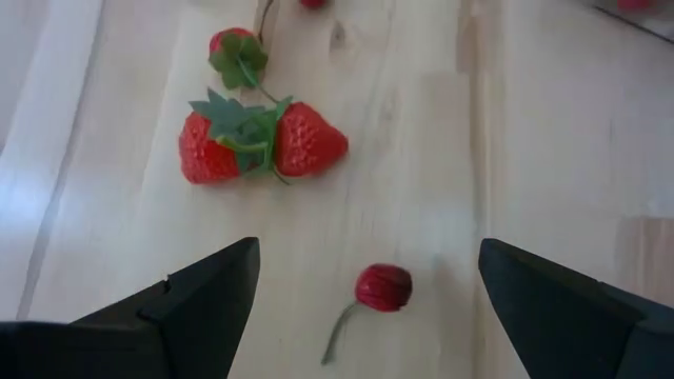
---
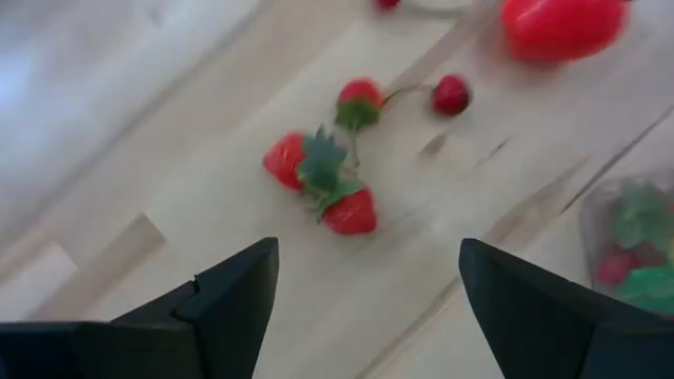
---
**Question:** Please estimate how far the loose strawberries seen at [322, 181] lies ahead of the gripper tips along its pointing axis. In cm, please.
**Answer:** 8.3 cm

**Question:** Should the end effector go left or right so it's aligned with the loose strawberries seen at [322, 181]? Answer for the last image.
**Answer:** left

